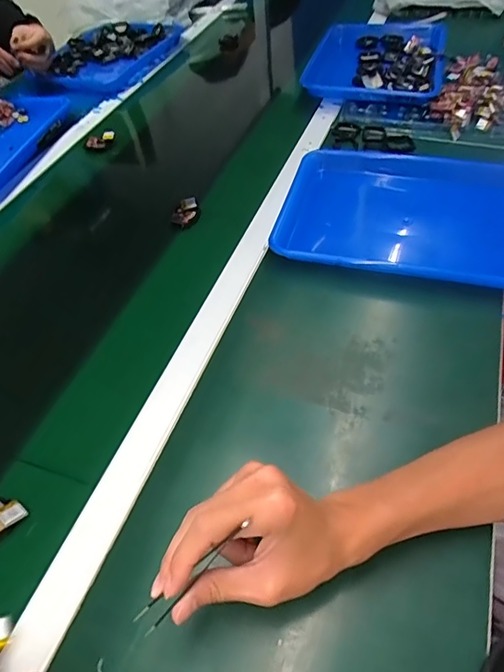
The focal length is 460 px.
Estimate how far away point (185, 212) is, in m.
0.669
